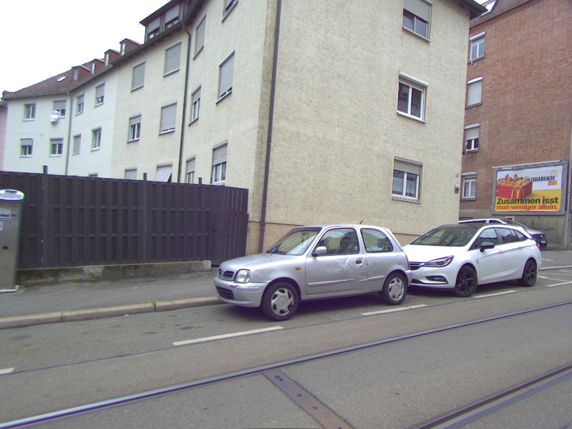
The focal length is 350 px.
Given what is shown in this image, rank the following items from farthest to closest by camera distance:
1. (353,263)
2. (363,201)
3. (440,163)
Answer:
(440,163) > (363,201) > (353,263)

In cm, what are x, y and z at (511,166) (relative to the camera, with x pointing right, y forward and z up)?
(1413, 2215, 287)

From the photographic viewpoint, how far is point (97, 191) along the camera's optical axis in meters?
7.47

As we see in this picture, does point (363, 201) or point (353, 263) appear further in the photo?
point (363, 201)

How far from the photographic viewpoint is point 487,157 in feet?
77.4

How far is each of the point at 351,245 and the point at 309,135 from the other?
190 inches

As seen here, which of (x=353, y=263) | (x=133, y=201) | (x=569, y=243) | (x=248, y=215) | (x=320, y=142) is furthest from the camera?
(x=569, y=243)

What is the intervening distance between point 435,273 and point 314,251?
3.03 meters

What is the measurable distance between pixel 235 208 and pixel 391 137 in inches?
237

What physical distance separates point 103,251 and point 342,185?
21.9 feet

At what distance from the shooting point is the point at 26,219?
6.82 m

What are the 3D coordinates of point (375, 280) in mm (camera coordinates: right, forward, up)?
(1555, 6141, -1102)

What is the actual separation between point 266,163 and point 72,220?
15.3 ft

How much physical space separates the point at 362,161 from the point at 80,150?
831 inches

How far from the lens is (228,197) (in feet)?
29.4

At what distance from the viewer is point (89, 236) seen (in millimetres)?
7386

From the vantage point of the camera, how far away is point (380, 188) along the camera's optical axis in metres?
11.6

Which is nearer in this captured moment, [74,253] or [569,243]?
[74,253]

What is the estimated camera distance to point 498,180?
898 inches

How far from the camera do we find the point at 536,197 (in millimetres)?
20819

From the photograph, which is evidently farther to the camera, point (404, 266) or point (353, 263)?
point (404, 266)

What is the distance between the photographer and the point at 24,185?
6788 mm

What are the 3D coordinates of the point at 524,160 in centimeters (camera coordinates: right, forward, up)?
(1419, 2105, 308)
